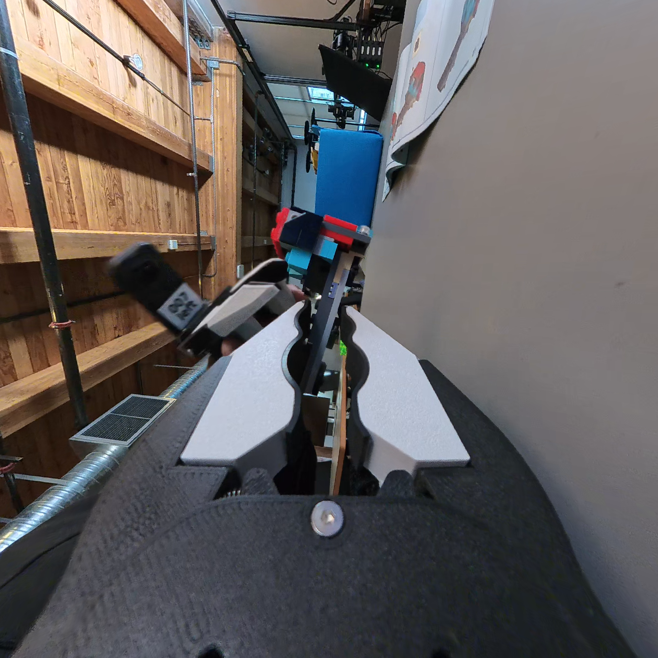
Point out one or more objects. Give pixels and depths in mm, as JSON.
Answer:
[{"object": "long dark stem plate", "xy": [322, 338], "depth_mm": 131}, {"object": "model", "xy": [313, 238], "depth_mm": 124}]

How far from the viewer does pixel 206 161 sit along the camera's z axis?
4263 mm

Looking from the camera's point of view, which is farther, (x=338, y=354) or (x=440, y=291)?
(x=338, y=354)

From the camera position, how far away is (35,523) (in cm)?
166.8

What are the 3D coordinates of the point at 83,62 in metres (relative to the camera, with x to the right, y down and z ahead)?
(-2.263, -2.452, 2.541)

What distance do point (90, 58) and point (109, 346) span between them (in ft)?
9.228

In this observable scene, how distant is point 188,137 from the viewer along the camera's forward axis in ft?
13.734

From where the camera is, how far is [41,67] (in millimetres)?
1954

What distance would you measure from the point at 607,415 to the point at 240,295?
17.5 cm

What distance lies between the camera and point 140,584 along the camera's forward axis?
0.139ft

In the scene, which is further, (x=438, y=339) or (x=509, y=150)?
(x=438, y=339)

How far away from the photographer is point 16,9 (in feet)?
6.646

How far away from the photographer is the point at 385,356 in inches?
3.80

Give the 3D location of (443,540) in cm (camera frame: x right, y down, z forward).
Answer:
(2.0, 3.7, 4.8)

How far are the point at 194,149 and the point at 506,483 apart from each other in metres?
4.520

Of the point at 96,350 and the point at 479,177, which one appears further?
the point at 96,350

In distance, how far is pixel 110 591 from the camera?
4.2 centimetres

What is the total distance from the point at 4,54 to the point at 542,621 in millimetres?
2874
